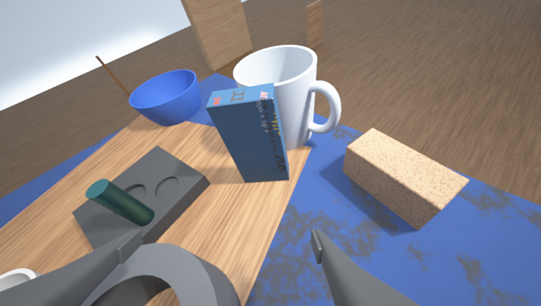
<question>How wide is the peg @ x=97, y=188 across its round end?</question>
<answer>Around 0.017 m.</answer>
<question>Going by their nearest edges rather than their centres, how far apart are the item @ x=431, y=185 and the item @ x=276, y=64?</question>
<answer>Around 0.027 m.</answer>
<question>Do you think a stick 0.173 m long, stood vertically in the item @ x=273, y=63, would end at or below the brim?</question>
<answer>No.</answer>
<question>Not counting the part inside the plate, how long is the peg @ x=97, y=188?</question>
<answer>Around 0.057 m.</answer>
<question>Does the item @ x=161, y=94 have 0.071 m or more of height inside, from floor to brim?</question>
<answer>No.</answer>
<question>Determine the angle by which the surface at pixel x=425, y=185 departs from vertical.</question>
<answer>Around 90°.</answer>
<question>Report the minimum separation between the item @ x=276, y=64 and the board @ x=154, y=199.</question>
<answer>Around 0.079 m.</answer>
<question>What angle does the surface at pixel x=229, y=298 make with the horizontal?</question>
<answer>Around 90°.</answer>
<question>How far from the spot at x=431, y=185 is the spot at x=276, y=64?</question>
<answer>Around 0.191 m.</answer>
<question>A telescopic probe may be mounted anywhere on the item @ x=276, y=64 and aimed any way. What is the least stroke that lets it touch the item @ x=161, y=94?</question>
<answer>Around 0.113 m.</answer>
